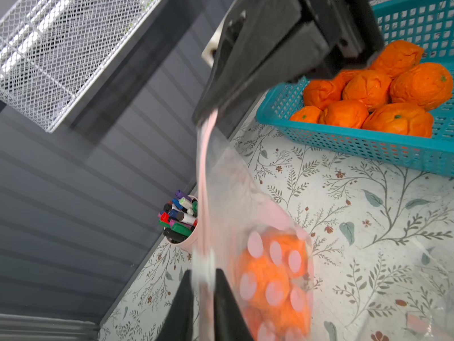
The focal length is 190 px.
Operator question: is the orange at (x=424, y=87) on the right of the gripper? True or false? true
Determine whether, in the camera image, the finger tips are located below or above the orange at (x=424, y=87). below
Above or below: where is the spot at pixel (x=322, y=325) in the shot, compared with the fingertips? below
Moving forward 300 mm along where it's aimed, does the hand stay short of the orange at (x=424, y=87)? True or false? false
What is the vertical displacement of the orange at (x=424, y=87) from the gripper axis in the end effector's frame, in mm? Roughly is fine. 64 mm up
